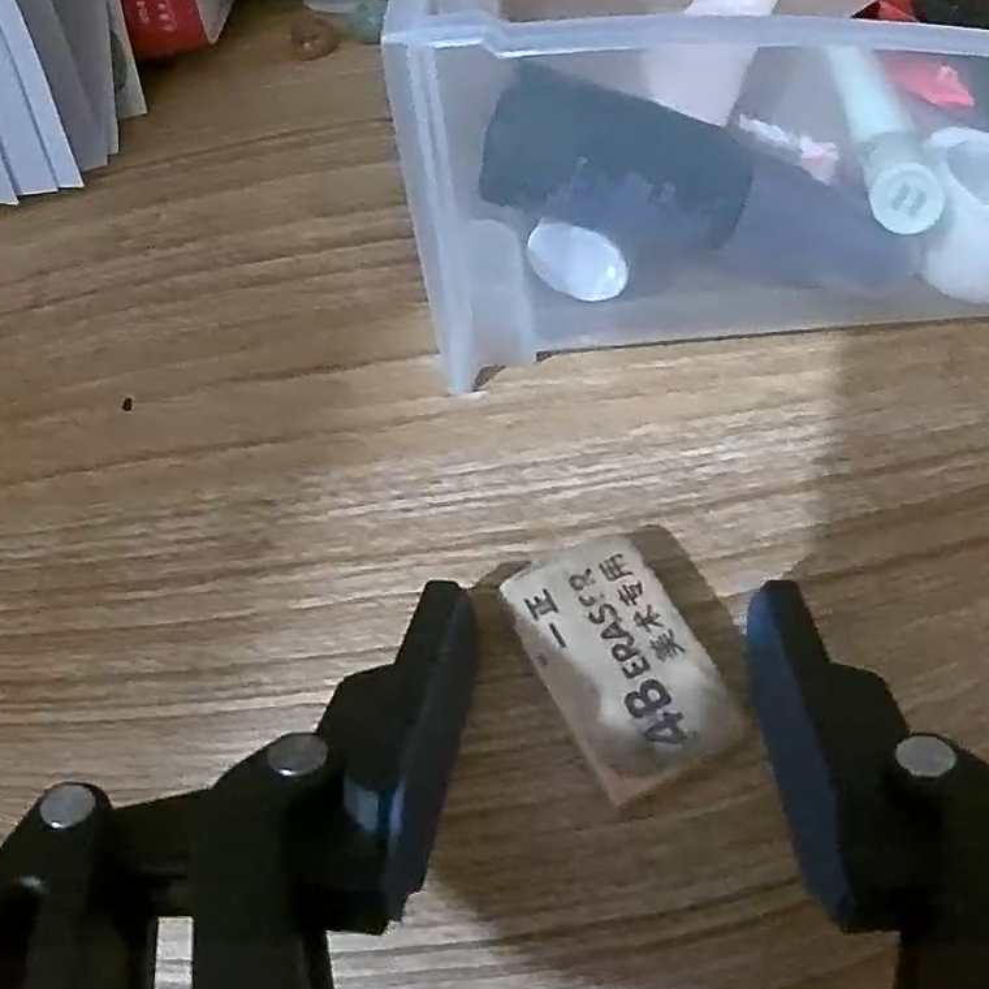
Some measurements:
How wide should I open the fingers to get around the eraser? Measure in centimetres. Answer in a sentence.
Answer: Side to side, the width of the eraser is about 2.4 cm.
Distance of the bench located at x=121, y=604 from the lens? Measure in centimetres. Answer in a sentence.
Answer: Looking through the camera, the bench is about 12.6 cm away.
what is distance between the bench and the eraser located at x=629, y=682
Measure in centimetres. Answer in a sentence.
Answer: The vector from the bench to the eraser has a length of 9.6 cm.
